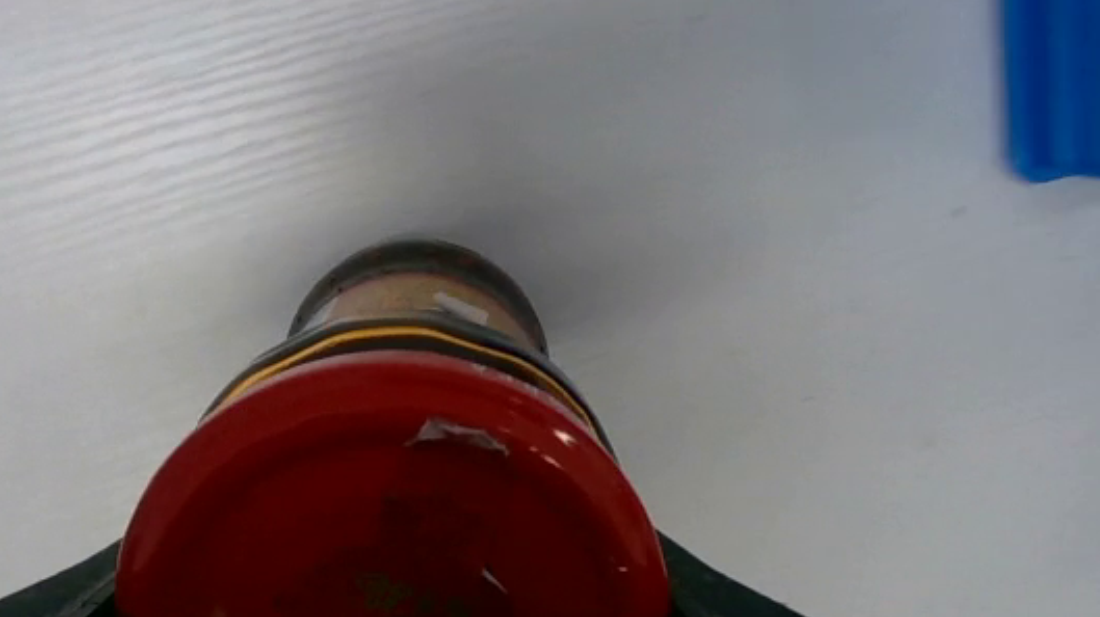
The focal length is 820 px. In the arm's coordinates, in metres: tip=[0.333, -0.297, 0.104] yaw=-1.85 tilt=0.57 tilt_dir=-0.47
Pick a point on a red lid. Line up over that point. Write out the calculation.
Red lid: pixel (394, 591)
Where the gripper would land: (408, 519)
Error right in the picture: about -0.007 m
Error up in the picture: about 0.016 m, ignoring height (the point only appears below the landing spot because of the viewpoint)
Picture right, in the arm's axes = (cos(yaw), sin(yaw)) = (cos(-1.85), sin(-1.85)) = (-0.276, -0.961)
Picture up, in the arm's axes = (-sin(yaw), cos(yaw)) = (0.961, -0.276)
Move = error right * picture right + error up * picture up = -0.007 * (-0.276, -0.961) + 0.016 * (0.961, -0.276) = (0.017, 0.002) m
Target = tip + move = (0.333, -0.297) + (0.017, 0.002) = (0.350, -0.295) m
Distance to move = sqrt(0.017^2 + 0.002^2) = 0.017 m
Lined up before the move (within 0.02 m)? 0.017 < 0.02, so yes
